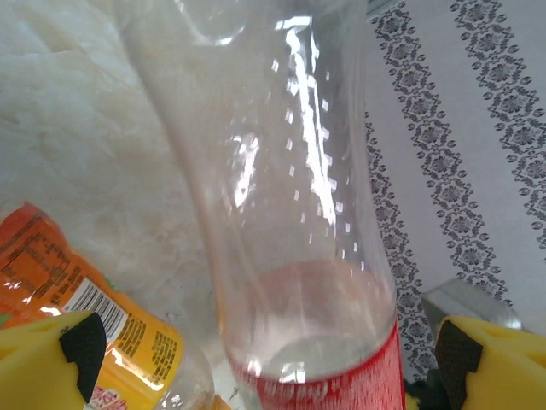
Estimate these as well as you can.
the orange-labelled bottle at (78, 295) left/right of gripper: Left.
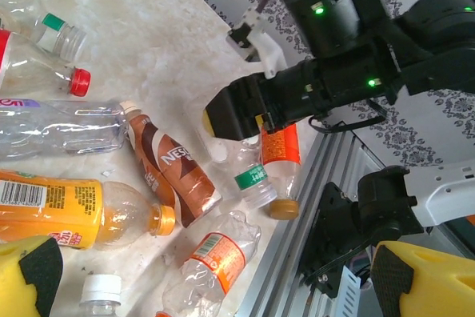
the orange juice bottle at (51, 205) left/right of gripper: Left.
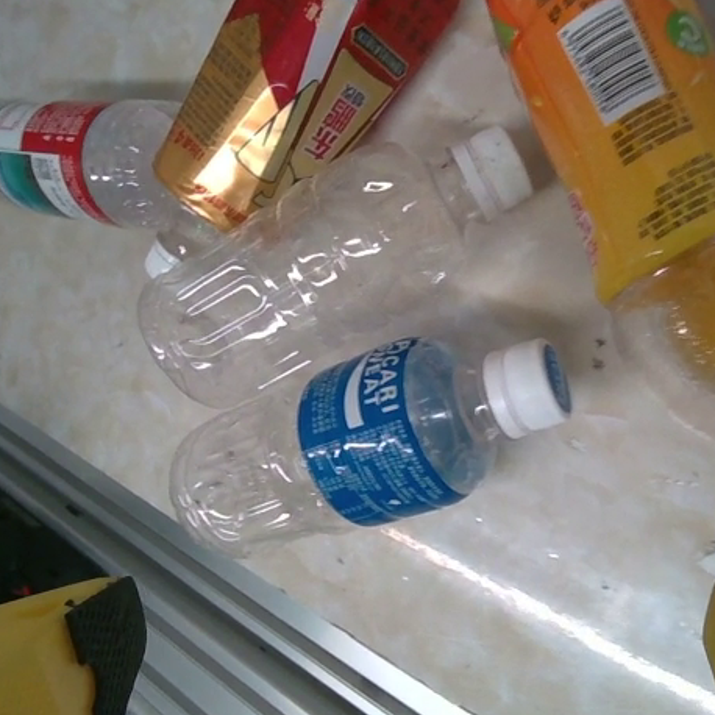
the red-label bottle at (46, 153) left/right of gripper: Left.
